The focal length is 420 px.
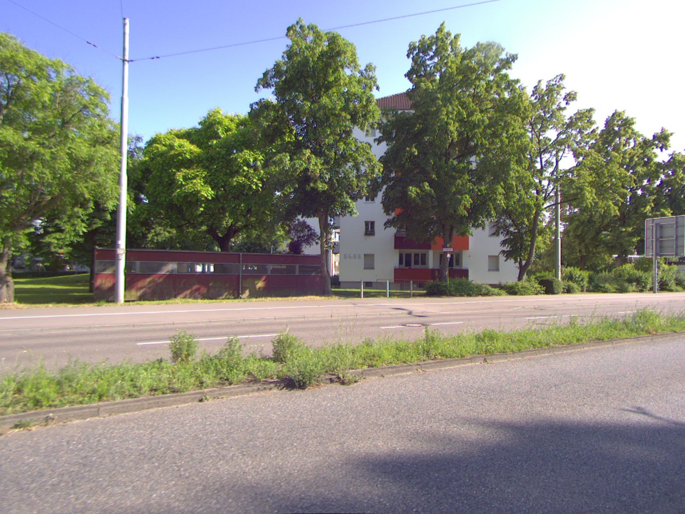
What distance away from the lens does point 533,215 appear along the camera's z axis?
90.5 feet

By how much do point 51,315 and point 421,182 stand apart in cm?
1667

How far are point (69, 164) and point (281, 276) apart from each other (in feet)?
34.8

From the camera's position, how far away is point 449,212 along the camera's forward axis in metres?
24.5

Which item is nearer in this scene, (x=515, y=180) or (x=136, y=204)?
(x=515, y=180)

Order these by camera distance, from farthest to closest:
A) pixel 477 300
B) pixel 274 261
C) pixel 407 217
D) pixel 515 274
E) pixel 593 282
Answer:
pixel 593 282, pixel 515 274, pixel 407 217, pixel 274 261, pixel 477 300

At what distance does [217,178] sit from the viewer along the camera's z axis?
82.7 ft

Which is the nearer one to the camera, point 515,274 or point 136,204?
point 136,204

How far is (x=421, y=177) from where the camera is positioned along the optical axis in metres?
22.3

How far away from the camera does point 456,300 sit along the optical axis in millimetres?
20128

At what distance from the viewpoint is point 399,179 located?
75.3 feet

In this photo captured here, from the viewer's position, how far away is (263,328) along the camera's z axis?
985 cm

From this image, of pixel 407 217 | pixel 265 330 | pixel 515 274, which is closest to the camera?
pixel 265 330

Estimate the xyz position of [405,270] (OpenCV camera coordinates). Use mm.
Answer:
(5129, 1013, 34490)

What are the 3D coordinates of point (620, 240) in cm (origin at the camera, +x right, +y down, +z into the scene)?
(2680, -154, 4145)

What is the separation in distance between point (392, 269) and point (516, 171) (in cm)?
1327

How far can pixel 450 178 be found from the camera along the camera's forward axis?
2180 cm

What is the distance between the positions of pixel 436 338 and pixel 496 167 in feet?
53.6

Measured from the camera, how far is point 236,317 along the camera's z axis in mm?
11913

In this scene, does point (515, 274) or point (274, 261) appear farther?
point (515, 274)

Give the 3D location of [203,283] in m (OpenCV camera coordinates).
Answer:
(-6.67, 1.23, 19.99)

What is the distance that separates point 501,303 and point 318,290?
8.64 metres

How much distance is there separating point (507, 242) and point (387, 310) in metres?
22.5
